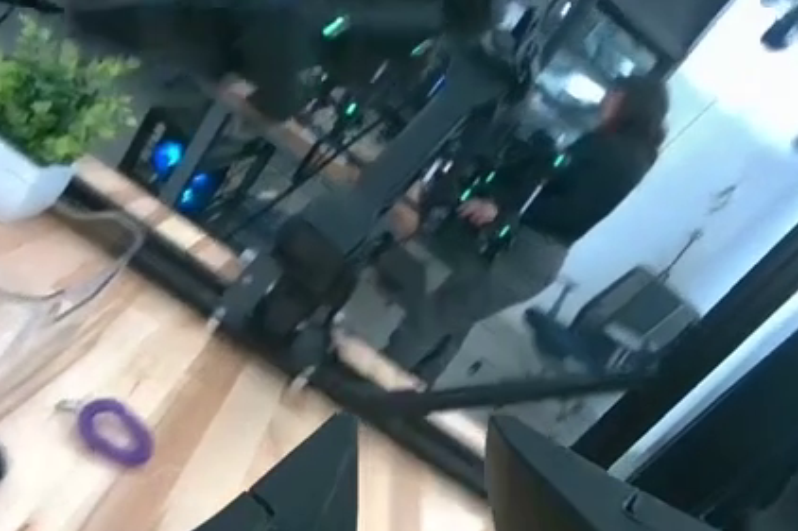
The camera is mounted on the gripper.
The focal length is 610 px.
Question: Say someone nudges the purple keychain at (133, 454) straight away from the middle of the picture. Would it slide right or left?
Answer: left

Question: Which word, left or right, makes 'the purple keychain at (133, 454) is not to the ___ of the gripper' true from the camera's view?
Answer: right

